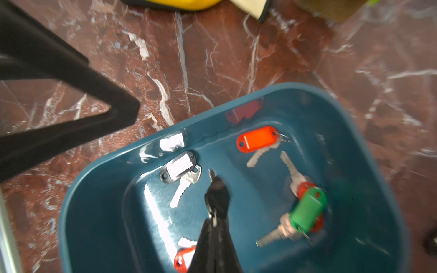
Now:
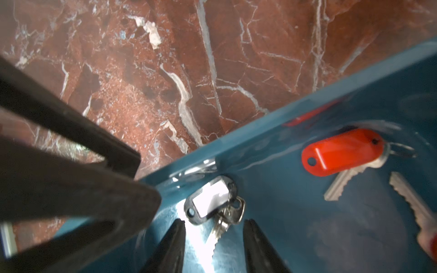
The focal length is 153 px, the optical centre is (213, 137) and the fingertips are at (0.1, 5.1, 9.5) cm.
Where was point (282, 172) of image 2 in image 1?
[224, 150]
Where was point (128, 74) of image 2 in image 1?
[120, 75]
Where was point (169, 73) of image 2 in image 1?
[154, 79]
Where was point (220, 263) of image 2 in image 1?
[183, 209]
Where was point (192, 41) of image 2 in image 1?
[172, 59]
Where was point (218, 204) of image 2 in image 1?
[183, 169]
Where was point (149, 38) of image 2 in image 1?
[140, 51]
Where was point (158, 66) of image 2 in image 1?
[145, 73]
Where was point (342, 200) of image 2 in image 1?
[256, 167]
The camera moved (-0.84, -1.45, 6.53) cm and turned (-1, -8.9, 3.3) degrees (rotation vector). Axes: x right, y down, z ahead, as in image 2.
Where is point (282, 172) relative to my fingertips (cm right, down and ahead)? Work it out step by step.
In image 1: (224, 150)
Lens distortion: small
Without the rotation = (224, 150) rotated by (1, 8.9, -3.3) degrees = (249, 146)
Parallax in x = 249 − 282 = -33 px
Pixels from centre = 249 − 213 = 36 px
Depth = (focal length × move right − pixels from centre × move ahead) ÷ parallax = (153 × (-0.84) − 36 × 6.53) ÷ (-33) = (-128.52 − 235.08) ÷ (-33) = -363.6 ÷ (-33) = 11.0 cm
Right of the camera ≈ 4.9 cm
Down from the camera ≈ 2.3 cm
Offset = (right, down, depth) − fingertips = (4.9, 2.3, 11.0) − (0.1, 5.1, 9.5) = (4.8, -2.8, 1.5) cm
Is that point where the fingertips would close? no
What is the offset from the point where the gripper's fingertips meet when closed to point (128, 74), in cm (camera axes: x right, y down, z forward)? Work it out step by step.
In image 1: (120, 75)
Lens distortion: small, but non-square pixels can throw off triangulation
Estimated depth ≈ 15.7 cm
Right of the camera ≈ -8.7 cm
Down from the camera ≈ -6.1 cm
Offset = (right, down, depth) − fingertips = (-8.7, -6.1, 15.7) − (0.1, 5.1, 9.5) = (-8.8, -11.2, 6.2) cm
Is that point where the fingertips would close? no
